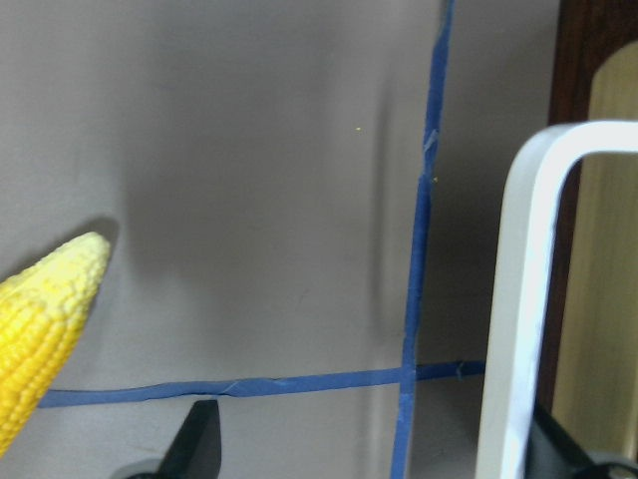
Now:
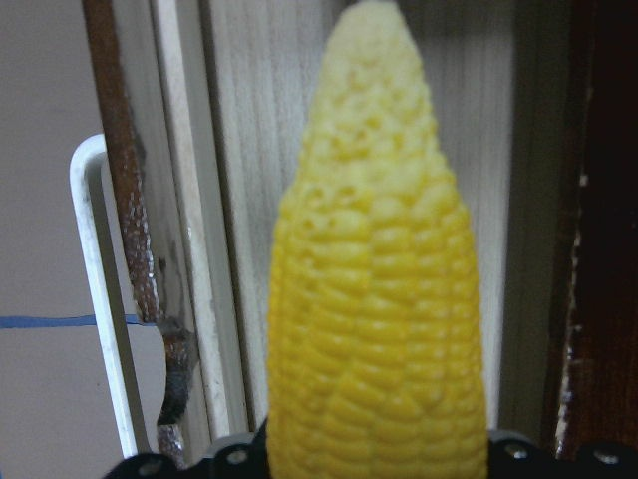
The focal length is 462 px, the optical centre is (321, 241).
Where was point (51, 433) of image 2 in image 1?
out of view
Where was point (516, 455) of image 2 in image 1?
on the gripper
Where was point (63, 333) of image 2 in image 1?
[114, 412]
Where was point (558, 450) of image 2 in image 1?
on the gripper
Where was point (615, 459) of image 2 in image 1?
on the gripper
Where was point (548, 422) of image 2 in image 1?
on the gripper
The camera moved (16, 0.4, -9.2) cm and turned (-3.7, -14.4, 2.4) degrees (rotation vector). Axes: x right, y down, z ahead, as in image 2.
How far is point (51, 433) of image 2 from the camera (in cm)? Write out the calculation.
Same point in image 1: out of view, so can't triangulate
Depth ≈ 37.8 cm
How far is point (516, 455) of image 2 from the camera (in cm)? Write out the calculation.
Same point in image 1: it moves with the camera, so can't triangulate
Depth ≈ 12.4 cm
